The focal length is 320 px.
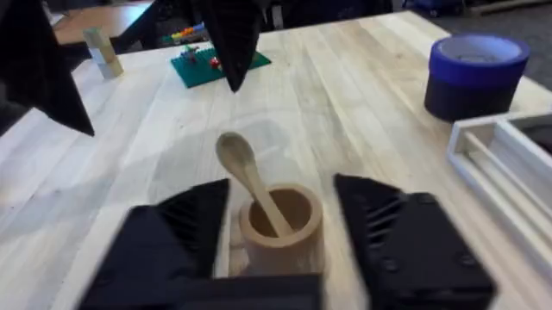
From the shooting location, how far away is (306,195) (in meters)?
0.231

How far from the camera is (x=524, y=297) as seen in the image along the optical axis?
0.211 metres

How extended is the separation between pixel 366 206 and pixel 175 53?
0.661m

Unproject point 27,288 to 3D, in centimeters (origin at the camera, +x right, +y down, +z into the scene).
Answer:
(-20.5, 11.2, 25.6)

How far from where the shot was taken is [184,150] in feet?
1.290

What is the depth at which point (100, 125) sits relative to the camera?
18.66 inches

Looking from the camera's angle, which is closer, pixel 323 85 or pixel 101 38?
pixel 323 85

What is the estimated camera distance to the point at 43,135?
0.470 m

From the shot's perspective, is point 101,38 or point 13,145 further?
point 101,38

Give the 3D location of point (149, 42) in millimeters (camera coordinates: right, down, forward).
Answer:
(-597, -497, 1447)

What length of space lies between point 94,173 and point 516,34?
3124mm

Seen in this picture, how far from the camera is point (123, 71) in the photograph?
64.9cm

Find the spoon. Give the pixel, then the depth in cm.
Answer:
(250, 180), 23.0 cm

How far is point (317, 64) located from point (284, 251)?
42.3cm

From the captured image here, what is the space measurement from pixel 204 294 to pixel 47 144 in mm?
471

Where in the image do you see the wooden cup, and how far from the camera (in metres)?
(286, 256), 0.207 metres

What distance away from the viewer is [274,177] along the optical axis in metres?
0.332

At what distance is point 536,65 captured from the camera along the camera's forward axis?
6.712 ft

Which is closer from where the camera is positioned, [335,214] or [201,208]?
[201,208]
